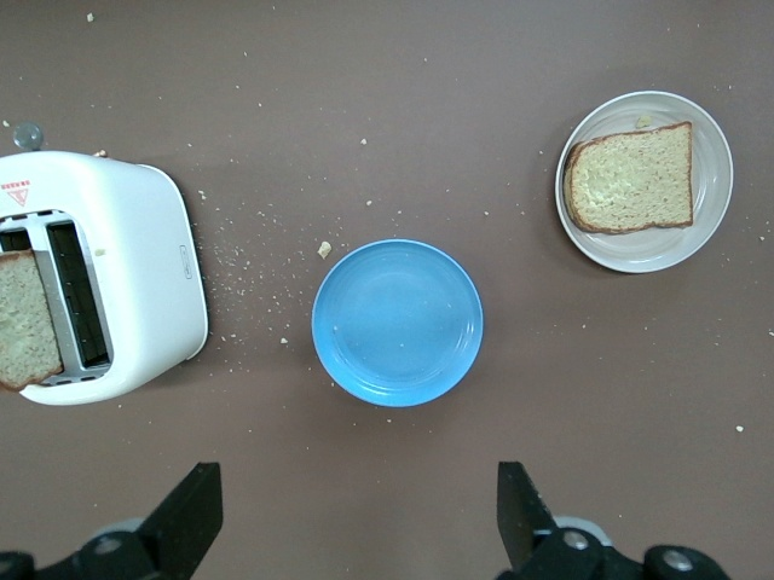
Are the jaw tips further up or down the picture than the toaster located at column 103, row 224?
Down.
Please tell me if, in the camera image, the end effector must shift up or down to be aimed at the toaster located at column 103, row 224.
Up.
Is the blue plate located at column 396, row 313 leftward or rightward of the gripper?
Right.
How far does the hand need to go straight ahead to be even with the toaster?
237 millimeters.
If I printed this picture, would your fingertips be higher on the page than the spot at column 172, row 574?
Yes.
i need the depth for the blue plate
558 millimeters.
